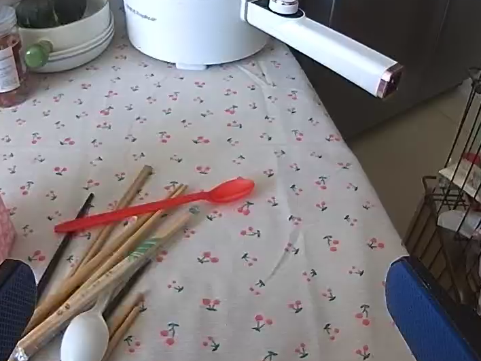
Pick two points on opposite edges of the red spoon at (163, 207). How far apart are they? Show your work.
Real size ≈ 18.1 cm
Edges: (64, 233), (254, 184)
Size in pixels = √((254 − 64)² + (233 − 184)²) = 196 px
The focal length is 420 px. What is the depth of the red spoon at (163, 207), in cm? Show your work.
Depth = focal length × real size ÷ size in pixels = 420 × 18.1 ÷ 196 = 38.8 cm
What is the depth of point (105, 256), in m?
0.331
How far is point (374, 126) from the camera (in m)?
0.951
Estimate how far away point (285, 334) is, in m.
0.287
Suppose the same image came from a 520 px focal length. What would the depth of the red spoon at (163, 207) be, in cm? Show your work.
Depth = focal length × real size ÷ size in pixels = 520 × 18.1 ÷ 196 = 48.0 cm
